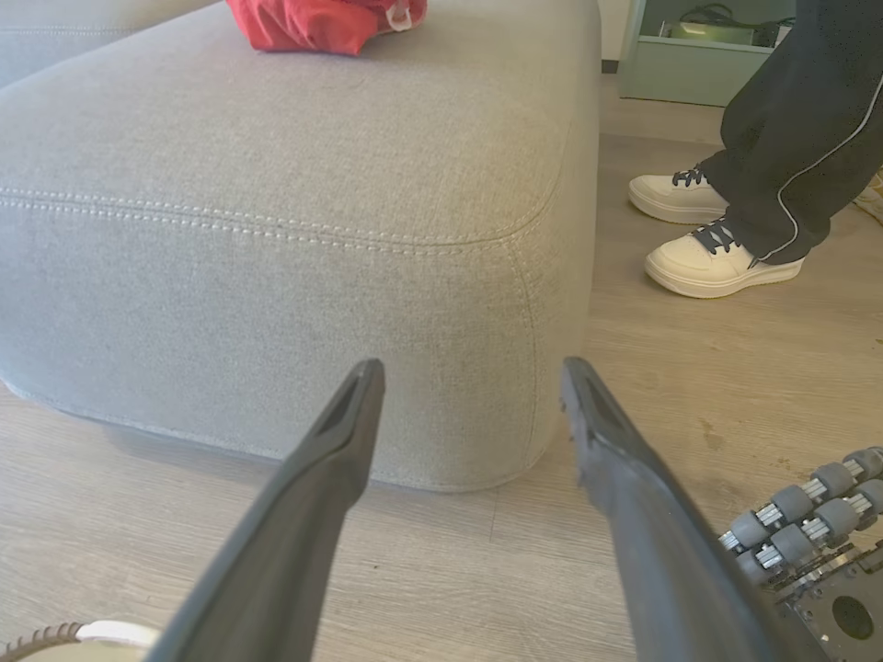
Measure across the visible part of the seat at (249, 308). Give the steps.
Physical size ~ 33.0 cm
Opposite edges: (249, 49), (249, 453)
Size in the image = 453 - 49 = 404 px
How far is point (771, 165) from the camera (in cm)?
61.8
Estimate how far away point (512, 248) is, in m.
0.260
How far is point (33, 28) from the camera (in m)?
0.603
